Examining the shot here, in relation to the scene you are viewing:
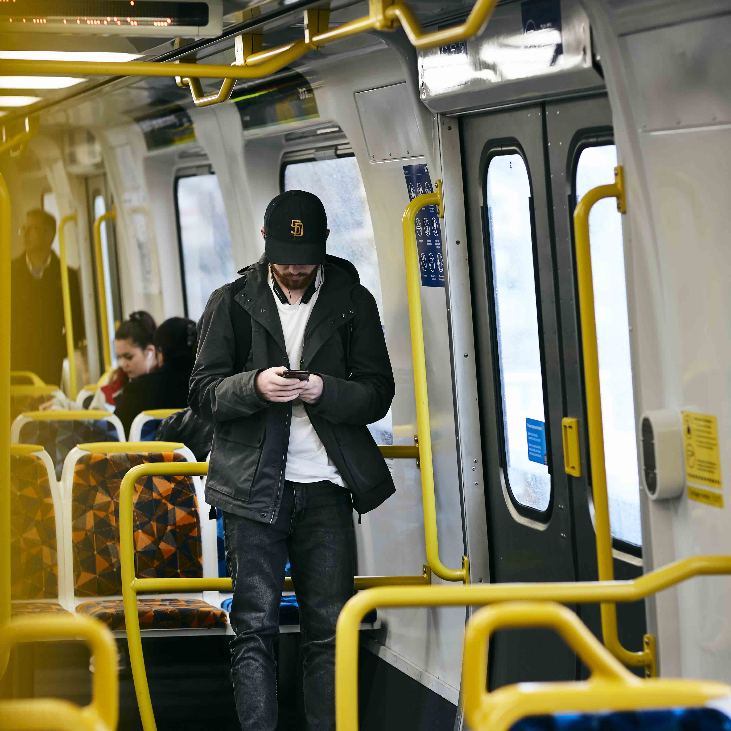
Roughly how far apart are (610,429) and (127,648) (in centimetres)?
334

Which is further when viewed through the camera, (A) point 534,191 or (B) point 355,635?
(A) point 534,191

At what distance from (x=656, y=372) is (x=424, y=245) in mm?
3250

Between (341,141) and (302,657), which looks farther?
(341,141)

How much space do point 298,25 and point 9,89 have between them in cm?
499

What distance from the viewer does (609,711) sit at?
2934 millimetres

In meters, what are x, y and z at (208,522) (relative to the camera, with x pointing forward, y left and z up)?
(8.79, 0.69, -0.69)

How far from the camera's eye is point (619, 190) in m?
5.07

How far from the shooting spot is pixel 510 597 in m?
3.63

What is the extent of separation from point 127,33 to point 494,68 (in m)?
1.13

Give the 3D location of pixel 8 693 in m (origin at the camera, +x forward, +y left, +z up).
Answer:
(6.58, 1.18, -1.08)

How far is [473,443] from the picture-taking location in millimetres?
7617

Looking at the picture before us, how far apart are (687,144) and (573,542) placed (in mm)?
2377

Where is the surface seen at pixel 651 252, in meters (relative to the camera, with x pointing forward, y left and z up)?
(4.89, -0.70, 0.28)

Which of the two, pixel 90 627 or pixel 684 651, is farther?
pixel 684 651

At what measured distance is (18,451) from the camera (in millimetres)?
8961

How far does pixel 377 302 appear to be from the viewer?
9937 millimetres

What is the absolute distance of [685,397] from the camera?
15.8 ft

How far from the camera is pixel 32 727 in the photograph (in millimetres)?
2795

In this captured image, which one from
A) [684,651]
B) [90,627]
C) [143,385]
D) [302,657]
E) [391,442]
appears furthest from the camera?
[143,385]

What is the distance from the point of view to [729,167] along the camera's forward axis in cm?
429

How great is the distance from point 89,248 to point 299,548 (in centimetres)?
1228

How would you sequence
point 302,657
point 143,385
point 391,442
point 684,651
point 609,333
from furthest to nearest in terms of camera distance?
point 143,385
point 391,442
point 302,657
point 609,333
point 684,651
